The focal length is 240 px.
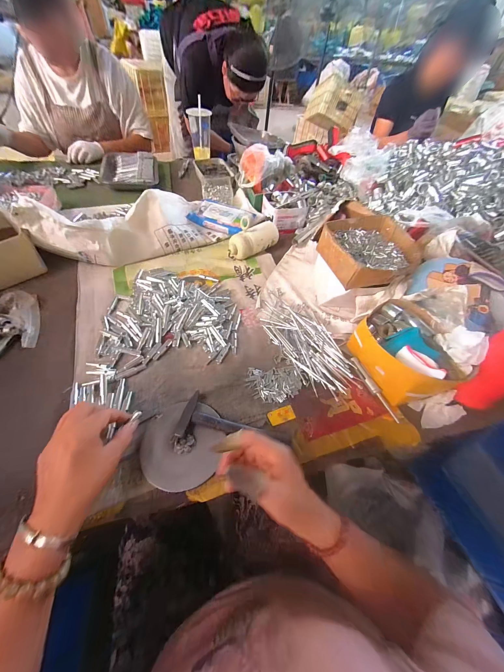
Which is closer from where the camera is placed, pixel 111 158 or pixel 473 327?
pixel 473 327

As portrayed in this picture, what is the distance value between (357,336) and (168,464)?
395 mm

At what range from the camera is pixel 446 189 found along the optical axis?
65.1 cm

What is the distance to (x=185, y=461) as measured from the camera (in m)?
0.36

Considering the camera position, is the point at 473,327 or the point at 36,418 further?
the point at 473,327

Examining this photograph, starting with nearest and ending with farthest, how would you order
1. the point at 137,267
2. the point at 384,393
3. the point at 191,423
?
the point at 191,423
the point at 384,393
the point at 137,267

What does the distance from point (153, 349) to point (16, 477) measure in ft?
0.85

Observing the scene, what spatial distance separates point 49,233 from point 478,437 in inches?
51.75

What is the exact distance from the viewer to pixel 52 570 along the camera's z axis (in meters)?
0.24

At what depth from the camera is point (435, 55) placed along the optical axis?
112.5 cm

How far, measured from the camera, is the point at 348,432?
40.1cm

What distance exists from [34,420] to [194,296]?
1.135 ft

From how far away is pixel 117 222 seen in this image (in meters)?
0.58

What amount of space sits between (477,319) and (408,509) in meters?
0.60

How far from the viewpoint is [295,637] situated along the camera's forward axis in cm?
24.9

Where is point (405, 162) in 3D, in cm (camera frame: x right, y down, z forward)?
(46.7, -52.7, 73.6)

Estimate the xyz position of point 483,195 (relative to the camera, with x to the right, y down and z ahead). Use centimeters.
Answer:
(57.8, -35.0, 60.3)

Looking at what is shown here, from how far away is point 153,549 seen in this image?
419 mm

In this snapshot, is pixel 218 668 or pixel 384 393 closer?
pixel 218 668

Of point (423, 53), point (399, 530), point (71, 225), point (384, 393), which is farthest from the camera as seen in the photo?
point (423, 53)

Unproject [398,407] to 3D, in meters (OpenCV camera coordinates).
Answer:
(0.264, 0.129, 0.438)

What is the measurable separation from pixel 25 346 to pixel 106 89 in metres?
1.14

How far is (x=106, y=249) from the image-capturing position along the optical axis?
22.30 inches
